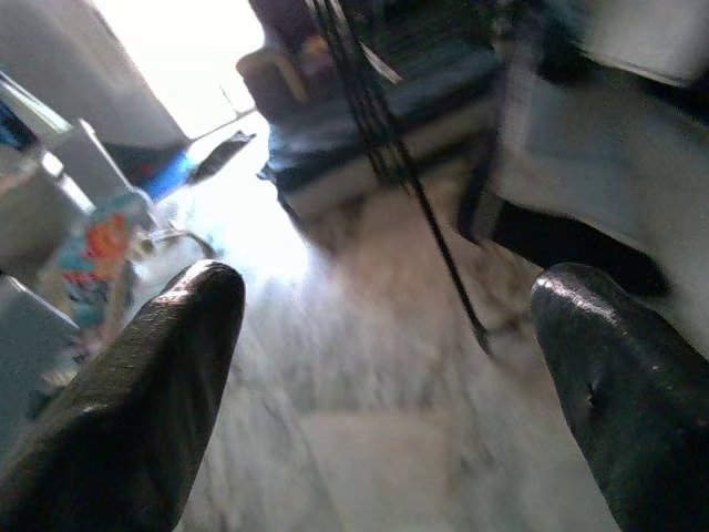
direct distance the surface at [500, 396]–the surface at [519, 353]: 11.5 centimeters.
the surface at [519, 353] depth (from camera): 95.6 centimeters.
the surface at [496, 480] depth from viewpoint: 79.3 centimeters.
the surface at [579, 435] camera depth: 8.2 centimeters.
depth at the surface at [381, 335]: 111.2 centimeters.
sensor-to-surface at [663, 469] distance: 6.1 centimeters.
the surface at [130, 267] distance from lens: 135.0 centimeters.
measured depth of the surface at [500, 396]: 89.0 centimeters.
